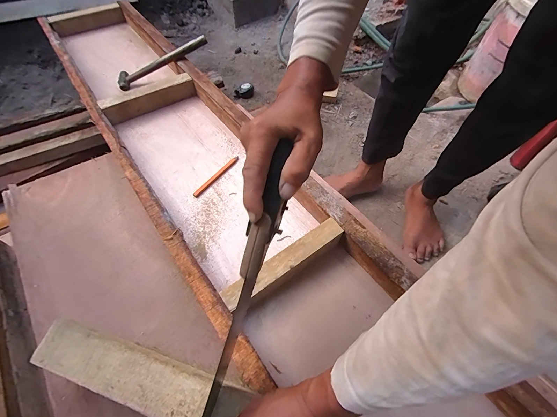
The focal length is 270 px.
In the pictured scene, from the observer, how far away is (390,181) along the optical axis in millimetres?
864

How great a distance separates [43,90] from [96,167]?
889 mm

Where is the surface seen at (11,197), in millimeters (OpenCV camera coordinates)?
(-579, -24, 585)

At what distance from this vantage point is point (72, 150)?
2.875 feet

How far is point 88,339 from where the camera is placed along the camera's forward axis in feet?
1.154

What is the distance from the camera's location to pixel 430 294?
0.200m

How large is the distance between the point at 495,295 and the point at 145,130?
774 mm

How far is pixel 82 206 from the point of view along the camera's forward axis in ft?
1.906

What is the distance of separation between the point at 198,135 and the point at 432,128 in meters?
0.857

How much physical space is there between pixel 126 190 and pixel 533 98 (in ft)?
2.599

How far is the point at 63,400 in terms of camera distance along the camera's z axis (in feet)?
1.280

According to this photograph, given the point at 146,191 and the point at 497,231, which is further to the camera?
the point at 146,191

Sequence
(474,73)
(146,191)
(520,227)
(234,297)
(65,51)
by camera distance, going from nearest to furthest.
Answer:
(520,227) → (234,297) → (146,191) → (65,51) → (474,73)

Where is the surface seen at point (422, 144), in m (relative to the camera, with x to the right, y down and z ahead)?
(0.507, -0.228, 0.953)

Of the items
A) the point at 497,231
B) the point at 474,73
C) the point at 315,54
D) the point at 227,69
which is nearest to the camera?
the point at 497,231

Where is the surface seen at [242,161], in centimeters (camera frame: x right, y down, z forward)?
(-8.9, -11.6, 66.1)

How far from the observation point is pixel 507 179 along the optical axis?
0.858 meters

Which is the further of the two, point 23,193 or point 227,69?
point 227,69

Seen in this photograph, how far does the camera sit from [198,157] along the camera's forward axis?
0.664m

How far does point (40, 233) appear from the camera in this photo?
0.541 m

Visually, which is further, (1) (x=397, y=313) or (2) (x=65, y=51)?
(2) (x=65, y=51)

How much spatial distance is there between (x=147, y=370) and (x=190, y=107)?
658 millimetres

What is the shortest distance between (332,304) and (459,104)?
3.455ft
